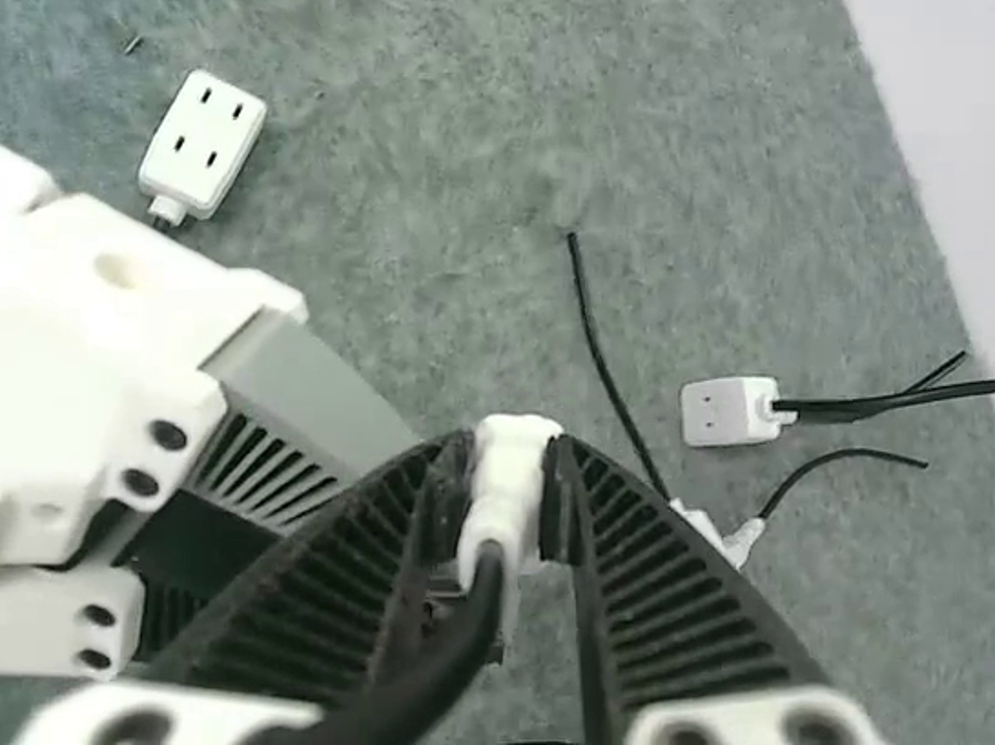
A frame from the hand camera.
(1) Find the distance between the small white plug at (512, 500) and the camera.
(A) 4 cm
(B) 12 cm
(C) 7 cm
(D) 20 cm
Solution: B
(2) Find the distance between the white outlet socket at (205, 146) and the camera.
(A) 30 cm
(B) 61 cm
Solution: A
(3) How far does the white outlet socket at (205, 146) extend at its longest?
(A) 3 cm
(B) 6 cm
Solution: B
